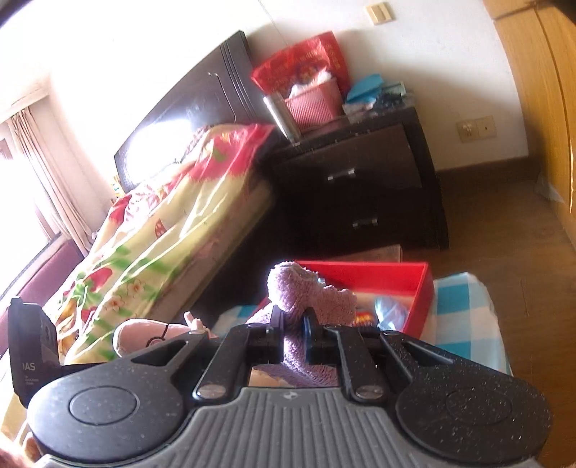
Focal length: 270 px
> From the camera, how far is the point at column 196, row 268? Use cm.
Roughly 65.3 centimeters.
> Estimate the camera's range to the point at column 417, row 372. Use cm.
Roughly 5.9 centimeters.
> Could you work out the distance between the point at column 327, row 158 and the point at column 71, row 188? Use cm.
Roughly 282.7 centimeters.
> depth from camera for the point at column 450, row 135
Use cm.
Roughly 87.5 centimeters.
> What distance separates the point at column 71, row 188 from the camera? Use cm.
Roughly 210.6 centimeters.
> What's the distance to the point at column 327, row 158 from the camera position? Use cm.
Roughly 76.7 centimeters.
